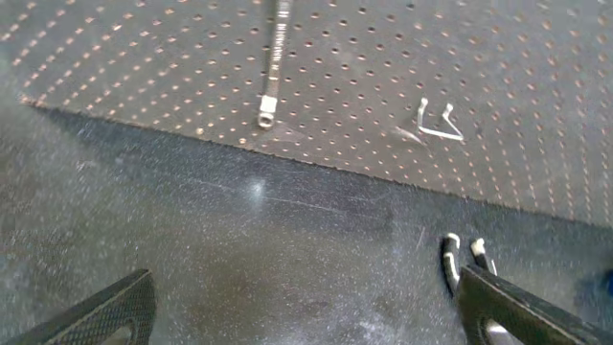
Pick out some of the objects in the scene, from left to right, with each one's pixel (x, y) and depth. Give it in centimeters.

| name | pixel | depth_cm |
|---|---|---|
| black cable with white tip | [268, 103] | 33.6 |
| black cable with white tip | [477, 247] | 36.9 |
| perforated dark metal sheet | [508, 103] | 31.4 |

